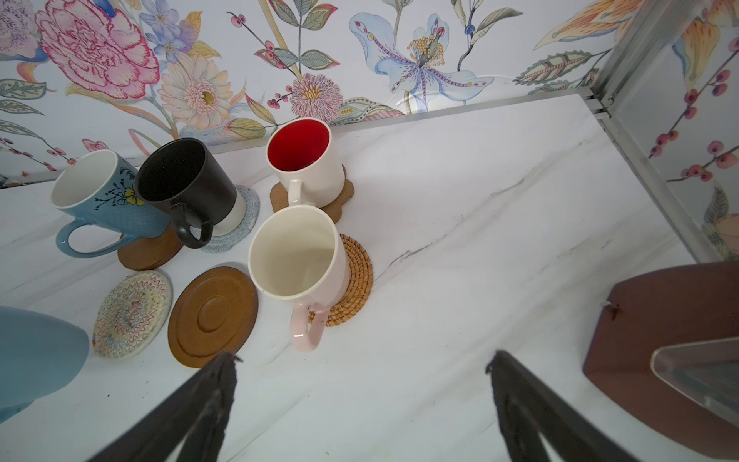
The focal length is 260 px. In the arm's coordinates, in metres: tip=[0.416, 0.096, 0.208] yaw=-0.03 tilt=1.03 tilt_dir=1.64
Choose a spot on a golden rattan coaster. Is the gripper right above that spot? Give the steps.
Golden rattan coaster: pixel (350, 305)
Spot straight below the gripper: (393, 386)
Offset right in the image ≈ -0.044 m
Offset up in the image ≈ 0.074 m
Image right, in the arm's axes = (cos(yaw), sin(yaw)) = (cos(-0.03), sin(-0.03)) = (1.000, -0.030)
Image up, in the arm's axes = (-sin(yaw), cos(yaw)) = (0.030, 1.000)
Move = offset right × image right + offset up × image up = -0.044 × (1.000, -0.030) + 0.074 × (0.030, 1.000) = (-0.042, 0.075) m
Target = tip + move = (0.416, 0.096) + (-0.042, 0.075) = (0.374, 0.171) m
Length of the move = √((-0.042)² + 0.075²) = 0.086 m
Lined up (within 0.02 m)? 0.086 ≥ 0.02, so no
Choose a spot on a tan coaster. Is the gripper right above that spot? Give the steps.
Tan coaster: pixel (278, 199)
Spot straight below the gripper: (393, 386)
Offset right in the image ≈ -0.155 m
Offset up in the image ≈ 0.220 m
Image right, in the arm's axes = (cos(yaw), sin(yaw)) = (cos(-0.03), sin(-0.03)) = (1.000, -0.030)
Image up, in the arm's axes = (-sin(yaw), cos(yaw)) = (0.030, 1.000)
Move = offset right × image right + offset up × image up = -0.155 × (1.000, -0.030) + 0.220 × (0.030, 1.000) = (-0.148, 0.225) m
Target = tip + move = (0.416, 0.096) + (-0.148, 0.225) = (0.268, 0.321) m
Length of the move = √((-0.148)² + 0.225²) = 0.269 m
Lined up (within 0.02 m)? 0.269 ≥ 0.02, so no
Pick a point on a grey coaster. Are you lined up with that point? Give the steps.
Grey coaster: pixel (221, 243)
Spot straight below the gripper: (393, 386)
Offset right in the image ≈ -0.229 m
Offset up in the image ≈ 0.160 m
Image right, in the arm's axes = (cos(yaw), sin(yaw)) = (cos(-0.03), sin(-0.03)) = (1.000, -0.030)
Image up, in the arm's axes = (-sin(yaw), cos(yaw)) = (0.030, 1.000)
Move = offset right × image right + offset up × image up = -0.229 × (1.000, -0.030) + 0.160 × (0.030, 1.000) = (-0.224, 0.167) m
Target = tip + move = (0.416, 0.096) + (-0.224, 0.167) = (0.192, 0.263) m
Length of the move = √((-0.224)² + 0.167²) = 0.279 m
Lined up (within 0.02 m)? 0.279 ≥ 0.02, so no
